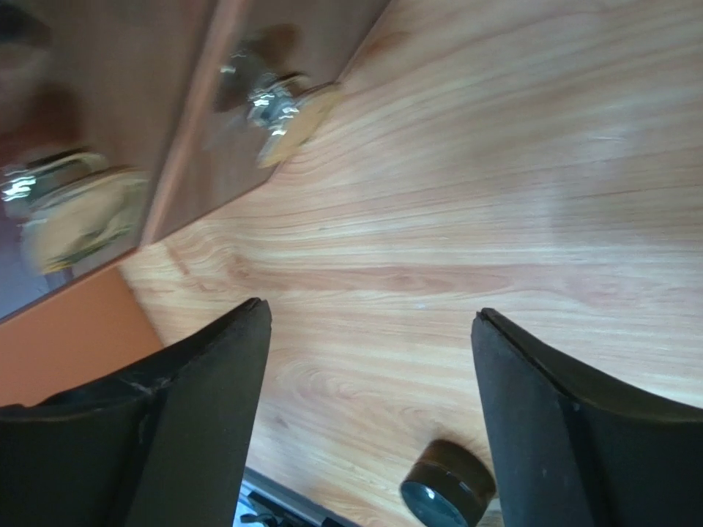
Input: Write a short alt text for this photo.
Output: Open gripper above a light wood-grain surface
Input: Between the surface at 299,101 and the surface at 584,473, which is further from where the shot was taken?
Output: surface at 299,101
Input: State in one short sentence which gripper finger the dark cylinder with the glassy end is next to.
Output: The dark cylinder is next to the right gripper finger.
Input: the depth at the surface at 346,421, in inches? Just the number.
Output: 13.4
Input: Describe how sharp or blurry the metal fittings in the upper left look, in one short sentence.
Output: The metal fittings look blurry, with smeared highlights.
Input: What's the distance to the point near 447,494 from the camera position, in inches? Just the number.
Output: 9.6
